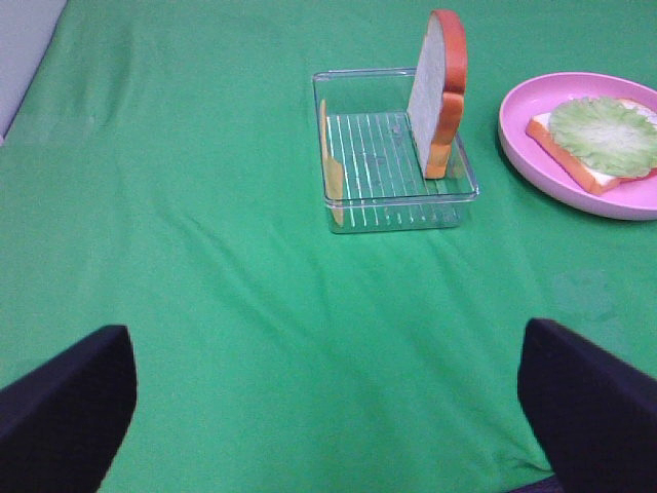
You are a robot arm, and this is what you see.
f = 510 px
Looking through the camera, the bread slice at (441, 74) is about 43.3 cm away.
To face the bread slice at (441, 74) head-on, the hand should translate 10.3 cm to the right and 3.8 cm up.
